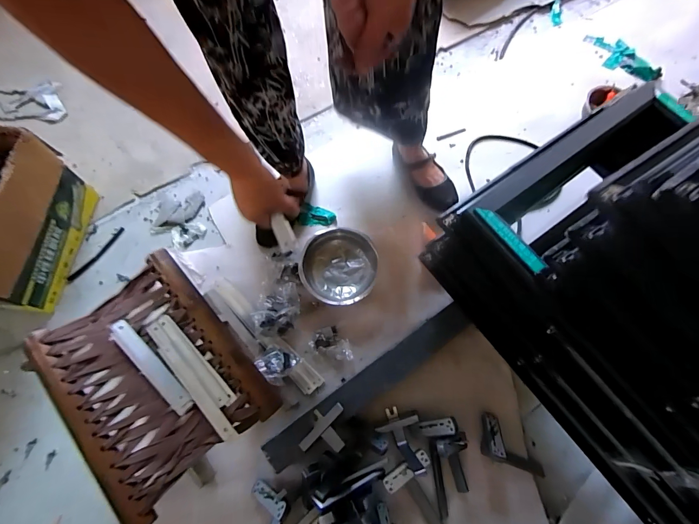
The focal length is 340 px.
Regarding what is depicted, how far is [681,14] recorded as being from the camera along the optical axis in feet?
4.275

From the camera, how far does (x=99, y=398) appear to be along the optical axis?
1.591 ft

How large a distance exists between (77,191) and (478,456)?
1.092m

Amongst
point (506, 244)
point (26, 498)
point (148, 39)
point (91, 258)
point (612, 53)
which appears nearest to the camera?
point (148, 39)

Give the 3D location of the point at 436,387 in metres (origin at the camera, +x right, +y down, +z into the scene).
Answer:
(0.189, 0.271, 0.745)

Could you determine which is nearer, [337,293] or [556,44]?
[337,293]

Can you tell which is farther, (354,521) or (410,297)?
(410,297)

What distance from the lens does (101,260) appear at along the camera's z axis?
837mm

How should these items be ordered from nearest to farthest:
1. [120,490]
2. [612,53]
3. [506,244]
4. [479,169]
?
[120,490] → [506,244] → [479,169] → [612,53]

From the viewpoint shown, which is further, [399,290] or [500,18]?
[500,18]

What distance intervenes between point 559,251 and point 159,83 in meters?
0.511

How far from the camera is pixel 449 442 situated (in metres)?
0.649

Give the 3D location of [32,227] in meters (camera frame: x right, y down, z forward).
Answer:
(-0.637, -0.070, 0.693)

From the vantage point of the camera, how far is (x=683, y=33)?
49.77 inches

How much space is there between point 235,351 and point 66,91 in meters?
1.037

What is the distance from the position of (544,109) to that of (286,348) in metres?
1.037

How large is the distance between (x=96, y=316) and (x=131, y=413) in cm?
16.5

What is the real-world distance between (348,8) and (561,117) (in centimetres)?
97.5

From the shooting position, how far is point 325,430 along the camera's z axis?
1.961ft

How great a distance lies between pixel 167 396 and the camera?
48.1 cm

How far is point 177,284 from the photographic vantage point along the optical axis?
0.547 metres

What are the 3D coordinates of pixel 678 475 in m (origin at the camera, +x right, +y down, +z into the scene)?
(0.464, 0.302, 0.486)

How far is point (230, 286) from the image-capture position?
32.54 inches
